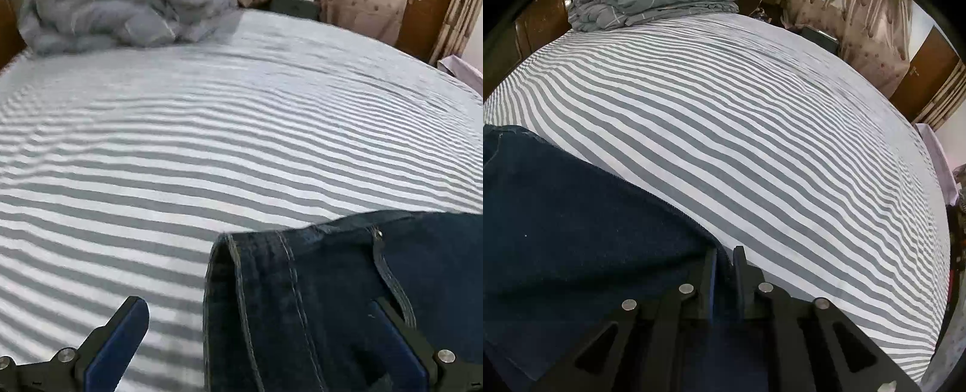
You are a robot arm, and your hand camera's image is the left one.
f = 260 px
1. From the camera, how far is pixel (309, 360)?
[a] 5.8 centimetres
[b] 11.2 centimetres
b
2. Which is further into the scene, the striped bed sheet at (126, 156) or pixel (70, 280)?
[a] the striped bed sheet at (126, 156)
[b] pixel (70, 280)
a
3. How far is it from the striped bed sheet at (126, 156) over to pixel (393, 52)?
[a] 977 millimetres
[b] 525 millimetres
a
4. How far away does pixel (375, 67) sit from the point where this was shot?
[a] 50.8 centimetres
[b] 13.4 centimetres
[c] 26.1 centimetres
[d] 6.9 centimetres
a
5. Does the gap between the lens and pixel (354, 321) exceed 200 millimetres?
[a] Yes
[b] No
b
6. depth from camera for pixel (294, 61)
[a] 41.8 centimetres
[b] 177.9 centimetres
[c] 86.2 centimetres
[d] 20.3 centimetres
a
